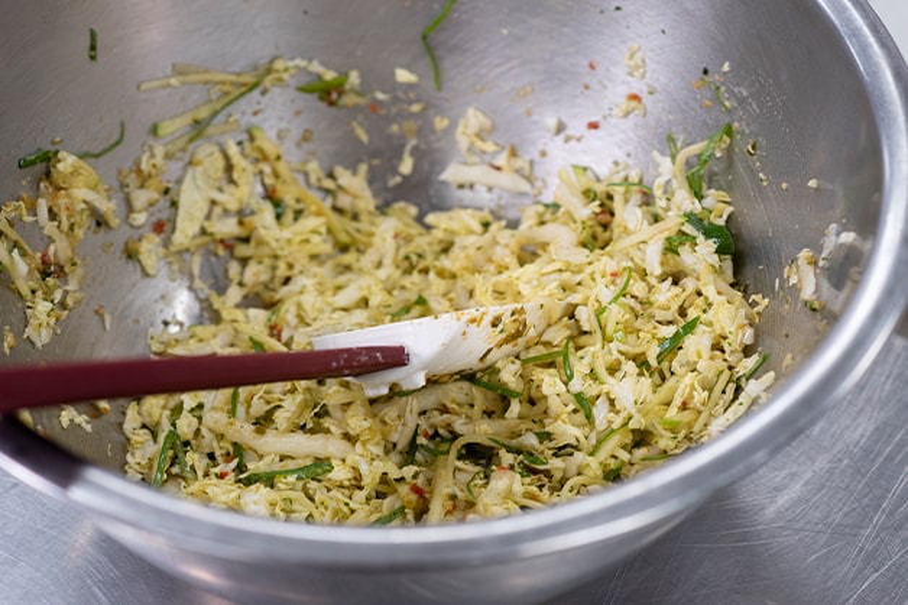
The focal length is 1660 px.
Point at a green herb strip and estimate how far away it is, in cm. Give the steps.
Pixel: (83, 155)
Edges: (16, 164), (122, 141)
Size in pixels = √((122 − 16)² + (164 − 141)²) = 108 px
Real size ≈ 4.7 cm
Depth = focal length × real size / size in pixels = 1660 × 4.7 / 108 = 72.2 cm
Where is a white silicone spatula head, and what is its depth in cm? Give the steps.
Pixel: (448, 343)
Edges: (318, 349), (561, 311)
Size in pixels = √((561 − 318)² + (349 − 311)²) = 246 px
Real size ≈ 10.3 cm
Depth = focal length × real size / size in pixels = 1660 × 10.3 / 246 = 69.5 cm
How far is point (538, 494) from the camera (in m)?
0.67
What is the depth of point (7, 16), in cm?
69.7
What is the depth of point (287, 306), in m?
0.78
